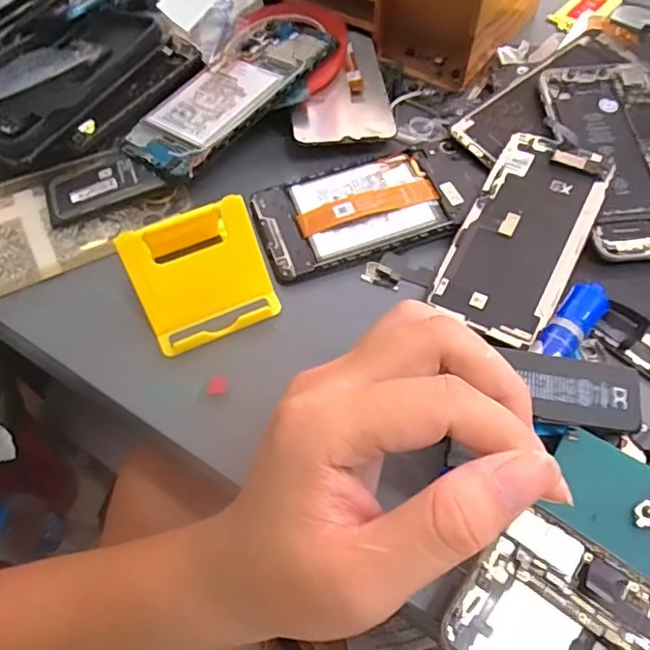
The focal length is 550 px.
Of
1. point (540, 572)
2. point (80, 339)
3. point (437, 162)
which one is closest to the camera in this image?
point (540, 572)

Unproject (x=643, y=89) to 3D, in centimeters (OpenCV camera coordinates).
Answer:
(21.2, -15.7, 36.8)

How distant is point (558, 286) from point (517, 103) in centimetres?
14.4

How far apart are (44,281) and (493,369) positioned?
0.271m

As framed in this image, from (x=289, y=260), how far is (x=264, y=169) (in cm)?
8.4

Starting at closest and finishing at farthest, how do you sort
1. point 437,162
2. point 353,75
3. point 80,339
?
point 80,339 < point 437,162 < point 353,75

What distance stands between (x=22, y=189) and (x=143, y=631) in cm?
28.6

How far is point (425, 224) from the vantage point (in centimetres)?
34.0

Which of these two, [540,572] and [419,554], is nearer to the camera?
[419,554]

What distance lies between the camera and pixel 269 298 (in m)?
0.323

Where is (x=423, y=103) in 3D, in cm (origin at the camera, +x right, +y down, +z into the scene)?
(7.3, -16.5, 41.1)

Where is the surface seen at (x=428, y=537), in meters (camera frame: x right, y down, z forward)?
(0.030, 0.062, 0.161)

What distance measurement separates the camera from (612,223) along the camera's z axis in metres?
0.325

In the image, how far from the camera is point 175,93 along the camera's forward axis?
1.269 ft

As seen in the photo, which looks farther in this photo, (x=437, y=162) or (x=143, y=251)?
(x=437, y=162)

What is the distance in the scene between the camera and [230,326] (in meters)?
0.311

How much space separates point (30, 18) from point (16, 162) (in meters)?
0.147

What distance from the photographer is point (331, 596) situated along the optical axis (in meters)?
0.172

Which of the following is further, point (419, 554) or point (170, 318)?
point (170, 318)

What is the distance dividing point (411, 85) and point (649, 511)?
326 millimetres

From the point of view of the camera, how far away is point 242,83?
0.377 m

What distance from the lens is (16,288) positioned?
13.13 inches

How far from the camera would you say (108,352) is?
12.43 inches
